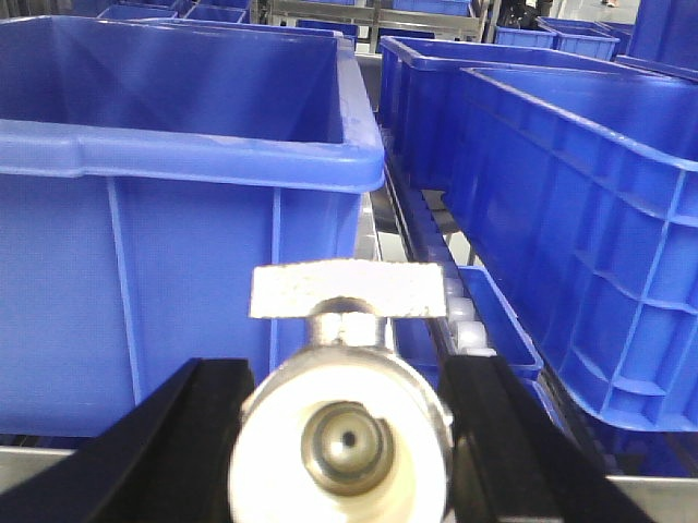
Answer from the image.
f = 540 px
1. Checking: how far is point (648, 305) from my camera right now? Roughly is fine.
The depth is 284 millimetres.
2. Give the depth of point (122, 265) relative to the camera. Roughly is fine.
The depth is 232 millimetres.
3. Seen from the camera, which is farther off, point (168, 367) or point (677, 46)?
Looks like point (677, 46).
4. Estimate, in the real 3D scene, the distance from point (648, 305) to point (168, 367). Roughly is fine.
Just about 248 millimetres.
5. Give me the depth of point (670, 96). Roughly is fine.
Looks like 642 millimetres.
